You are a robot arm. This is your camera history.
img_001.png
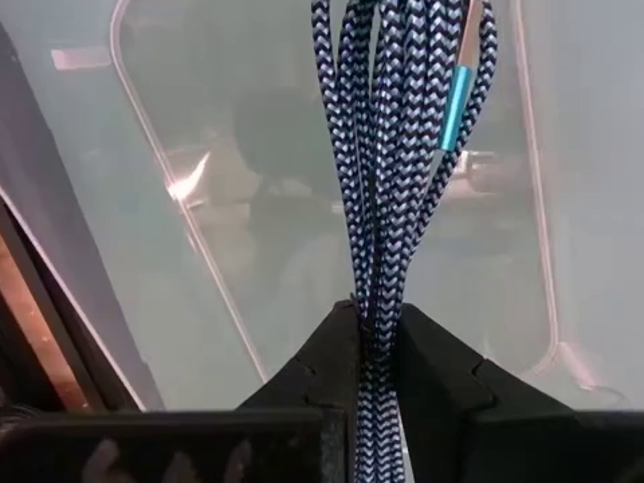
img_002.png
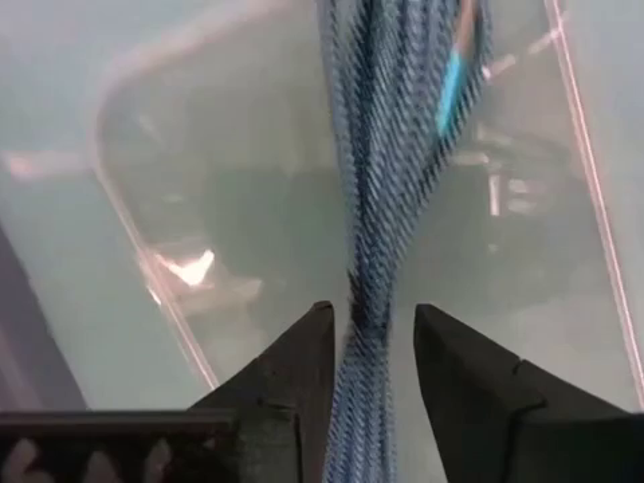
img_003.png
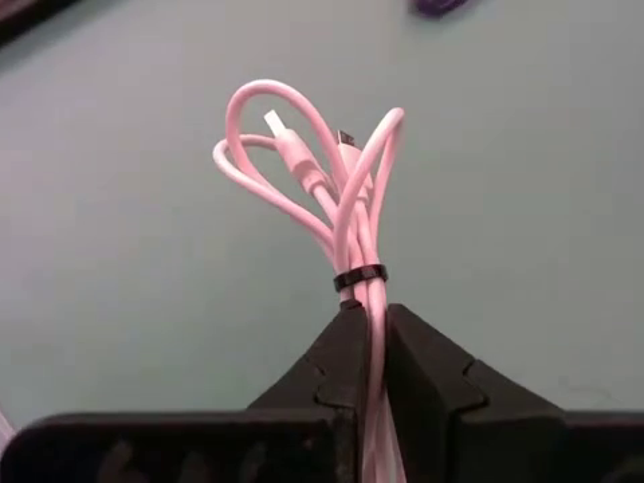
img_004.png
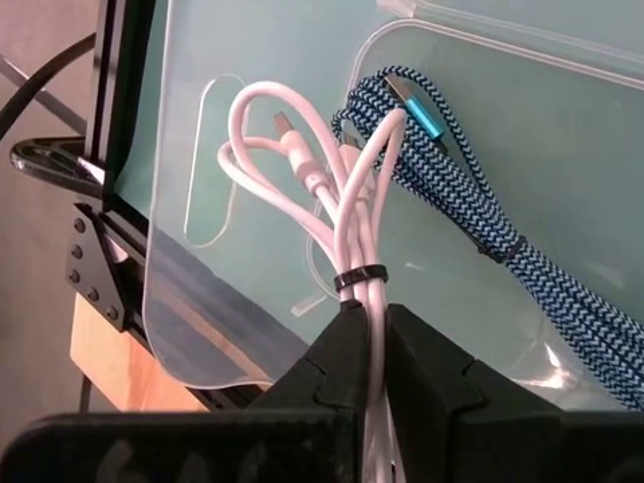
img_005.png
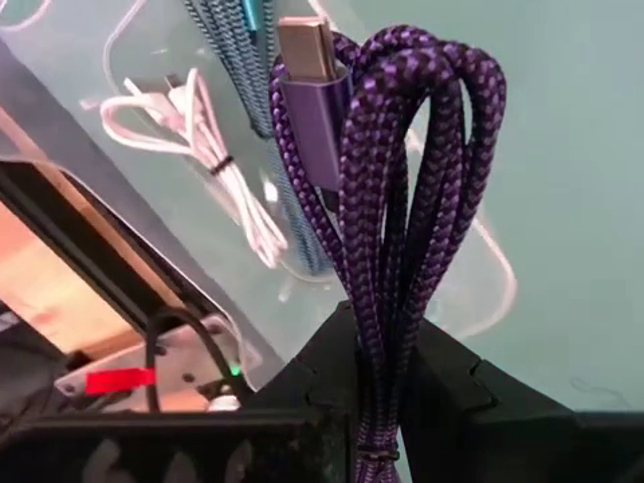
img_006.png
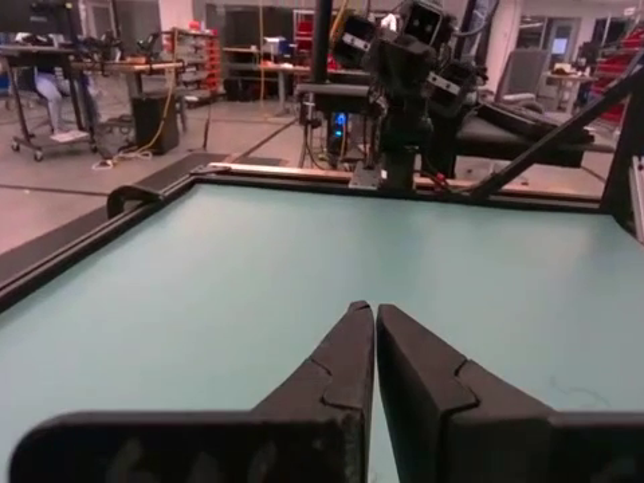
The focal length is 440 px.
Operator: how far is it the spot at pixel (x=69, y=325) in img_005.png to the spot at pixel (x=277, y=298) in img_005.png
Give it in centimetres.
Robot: 17.8
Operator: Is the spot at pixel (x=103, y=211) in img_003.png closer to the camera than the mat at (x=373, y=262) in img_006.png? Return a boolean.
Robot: true
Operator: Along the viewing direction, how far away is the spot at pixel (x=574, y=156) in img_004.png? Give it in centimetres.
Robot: 13.3
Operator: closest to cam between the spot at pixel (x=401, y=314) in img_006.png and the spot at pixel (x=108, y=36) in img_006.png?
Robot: spot at pixel (x=401, y=314) in img_006.png
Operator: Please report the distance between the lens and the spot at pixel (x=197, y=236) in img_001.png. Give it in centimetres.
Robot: 15.8
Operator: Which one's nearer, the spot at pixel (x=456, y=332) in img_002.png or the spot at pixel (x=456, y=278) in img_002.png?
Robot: spot at pixel (x=456, y=332) in img_002.png
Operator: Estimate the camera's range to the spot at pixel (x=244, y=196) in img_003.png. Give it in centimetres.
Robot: 24.3
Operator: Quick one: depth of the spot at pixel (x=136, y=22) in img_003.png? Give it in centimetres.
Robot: 29.6
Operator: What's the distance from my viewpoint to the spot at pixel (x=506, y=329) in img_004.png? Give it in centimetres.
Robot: 15.9
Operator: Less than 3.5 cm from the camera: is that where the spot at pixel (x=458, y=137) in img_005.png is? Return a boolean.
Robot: false
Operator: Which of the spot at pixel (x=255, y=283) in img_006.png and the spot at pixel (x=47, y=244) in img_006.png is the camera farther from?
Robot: spot at pixel (x=47, y=244) in img_006.png
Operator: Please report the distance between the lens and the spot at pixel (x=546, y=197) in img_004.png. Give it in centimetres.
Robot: 14.0
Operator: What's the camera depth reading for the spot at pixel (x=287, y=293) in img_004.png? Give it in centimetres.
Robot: 21.3
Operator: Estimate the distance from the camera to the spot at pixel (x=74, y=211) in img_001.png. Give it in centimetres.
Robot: 15.6
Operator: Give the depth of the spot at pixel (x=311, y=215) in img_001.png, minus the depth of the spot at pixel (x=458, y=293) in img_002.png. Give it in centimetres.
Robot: 3.6
